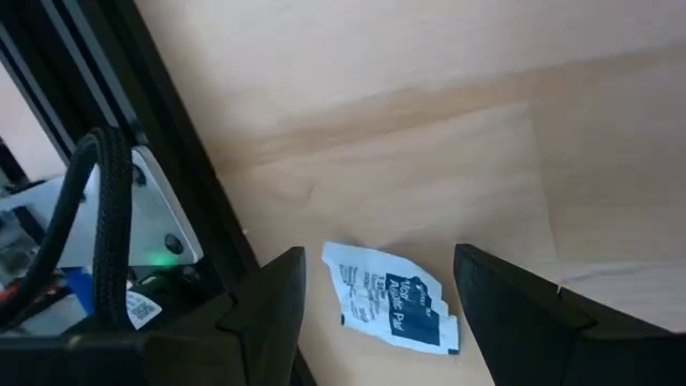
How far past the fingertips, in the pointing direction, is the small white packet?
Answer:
around 1.2 cm
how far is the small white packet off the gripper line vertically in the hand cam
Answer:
down: 2.8 cm
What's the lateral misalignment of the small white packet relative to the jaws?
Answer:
right: 0.8 cm
